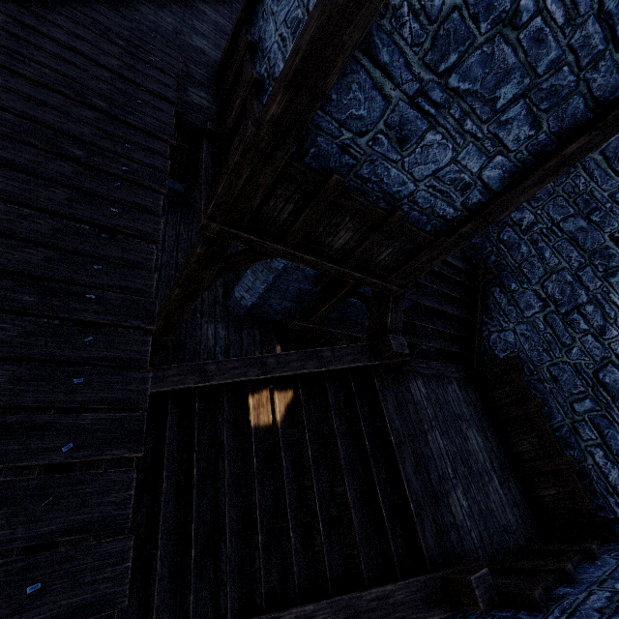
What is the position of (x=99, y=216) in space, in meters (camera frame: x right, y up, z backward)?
(-1.59, 0.71, -2.34)

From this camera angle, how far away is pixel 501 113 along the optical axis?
303cm

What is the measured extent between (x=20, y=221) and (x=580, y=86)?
4.78m

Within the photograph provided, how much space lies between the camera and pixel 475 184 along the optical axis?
372cm

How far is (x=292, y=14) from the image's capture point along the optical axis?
308 cm

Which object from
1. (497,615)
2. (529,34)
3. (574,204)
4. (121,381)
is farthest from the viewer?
(574,204)

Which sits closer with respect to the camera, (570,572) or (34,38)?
(34,38)

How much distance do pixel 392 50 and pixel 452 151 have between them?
1264 millimetres

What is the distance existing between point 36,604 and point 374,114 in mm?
3781

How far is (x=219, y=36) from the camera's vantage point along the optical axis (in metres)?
6.22

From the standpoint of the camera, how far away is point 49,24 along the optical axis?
3146 mm

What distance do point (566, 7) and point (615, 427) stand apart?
6.06 metres

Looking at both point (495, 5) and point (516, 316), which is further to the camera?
point (516, 316)

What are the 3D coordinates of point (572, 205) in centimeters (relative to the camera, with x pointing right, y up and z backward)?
(536, 212, -631)

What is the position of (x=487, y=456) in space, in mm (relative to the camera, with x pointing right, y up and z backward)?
(3372, -2768, -5848)

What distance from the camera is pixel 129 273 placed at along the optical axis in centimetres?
224

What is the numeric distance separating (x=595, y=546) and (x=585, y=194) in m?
6.09

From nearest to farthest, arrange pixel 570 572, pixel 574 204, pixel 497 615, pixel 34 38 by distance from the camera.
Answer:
pixel 34 38
pixel 497 615
pixel 570 572
pixel 574 204

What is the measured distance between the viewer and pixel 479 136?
3.20m

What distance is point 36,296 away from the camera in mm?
1823

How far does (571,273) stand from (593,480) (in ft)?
12.3

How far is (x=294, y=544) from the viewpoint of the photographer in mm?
3791

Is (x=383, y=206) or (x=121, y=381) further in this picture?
(x=383, y=206)
